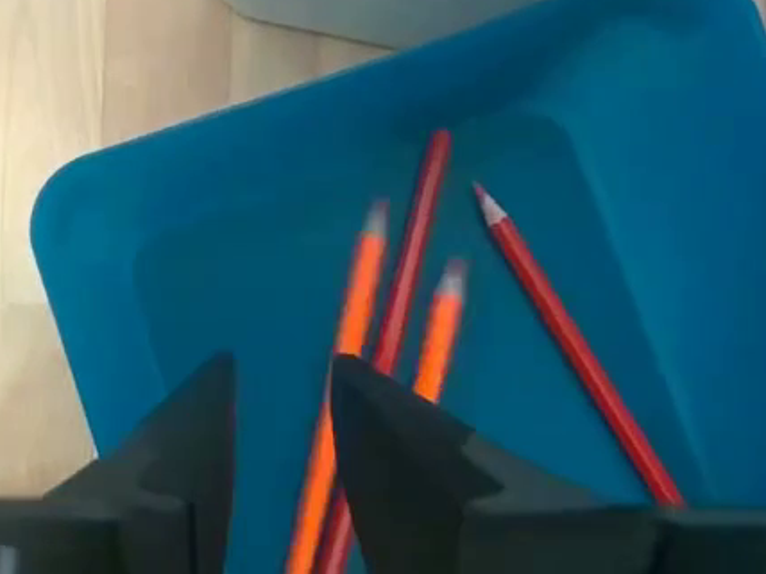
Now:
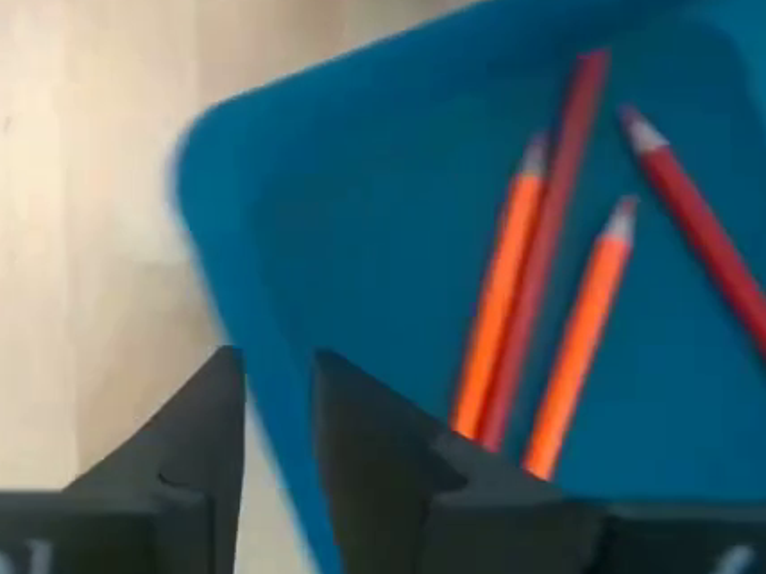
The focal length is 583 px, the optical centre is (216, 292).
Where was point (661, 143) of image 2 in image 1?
[502, 216]
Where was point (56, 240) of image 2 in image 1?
out of view
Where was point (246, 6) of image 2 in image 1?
[146, 78]
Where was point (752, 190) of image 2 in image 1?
[582, 260]
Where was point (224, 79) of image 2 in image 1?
[124, 141]
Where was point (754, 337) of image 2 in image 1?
[589, 392]
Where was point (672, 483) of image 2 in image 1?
hidden
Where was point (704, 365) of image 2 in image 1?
[548, 417]
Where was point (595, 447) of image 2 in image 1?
hidden
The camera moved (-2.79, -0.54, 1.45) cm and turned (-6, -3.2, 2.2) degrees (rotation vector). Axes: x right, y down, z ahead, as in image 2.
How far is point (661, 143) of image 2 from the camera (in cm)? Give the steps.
Match in image 1: (502, 216)
Lens distortion: small
Corrected for the turn = (502, 216) rotated by (6, 3.2, -2.2) degrees = (546, 137)
Shift in x = 546 − 661 = -115 px
Pixels from centre = 546 − 216 = 330 px
Depth = (focal length × move right − pixels from centre × move ahead) / shift = (583 × (-2.79) − 330 × 1.45) / (-115) = (-1626.57 − 478.5) / (-115) = -2105.07 / (-115) = 18.3 cm
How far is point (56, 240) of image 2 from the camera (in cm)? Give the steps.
Match in image 1: out of view, so can't triangulate
Depth ≈ 20.5 cm
